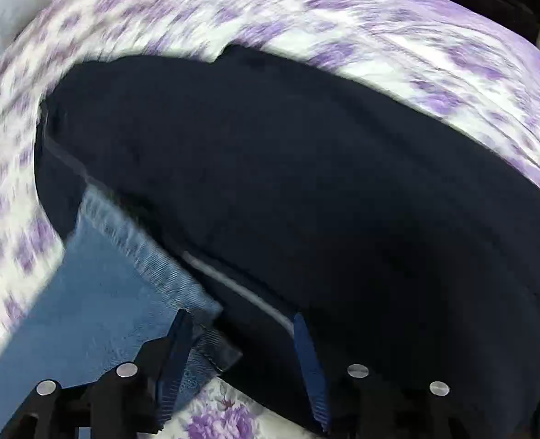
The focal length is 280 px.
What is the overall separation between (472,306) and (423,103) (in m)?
0.153

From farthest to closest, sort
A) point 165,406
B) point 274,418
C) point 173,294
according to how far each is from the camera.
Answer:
point 173,294 > point 274,418 > point 165,406

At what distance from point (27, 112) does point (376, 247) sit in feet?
1.940

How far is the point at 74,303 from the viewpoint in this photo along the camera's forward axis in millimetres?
154

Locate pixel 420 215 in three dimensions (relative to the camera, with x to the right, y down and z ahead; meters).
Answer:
(0.085, -0.004, 0.143)

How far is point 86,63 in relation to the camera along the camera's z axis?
295 mm

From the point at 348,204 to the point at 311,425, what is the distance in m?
0.116

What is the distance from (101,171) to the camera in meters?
0.201

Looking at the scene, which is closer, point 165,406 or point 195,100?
point 165,406

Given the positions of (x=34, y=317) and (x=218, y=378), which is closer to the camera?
(x=218, y=378)

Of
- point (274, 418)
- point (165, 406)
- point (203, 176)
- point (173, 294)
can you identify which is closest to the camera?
point (165, 406)

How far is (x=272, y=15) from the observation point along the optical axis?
289mm

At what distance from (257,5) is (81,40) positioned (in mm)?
371

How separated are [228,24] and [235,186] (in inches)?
10.60

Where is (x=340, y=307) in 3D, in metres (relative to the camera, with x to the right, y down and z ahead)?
(0.035, 0.042, 0.130)

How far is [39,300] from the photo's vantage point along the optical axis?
6.39 inches

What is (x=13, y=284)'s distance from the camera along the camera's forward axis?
0.589 feet

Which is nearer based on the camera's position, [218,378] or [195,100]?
[218,378]

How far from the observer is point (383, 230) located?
0.466 ft

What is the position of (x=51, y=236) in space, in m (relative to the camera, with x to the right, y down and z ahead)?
(-0.195, 0.011, 0.197)

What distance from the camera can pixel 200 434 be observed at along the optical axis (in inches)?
4.54

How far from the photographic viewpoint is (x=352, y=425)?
0.057 m

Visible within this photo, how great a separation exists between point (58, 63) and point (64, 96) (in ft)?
0.775
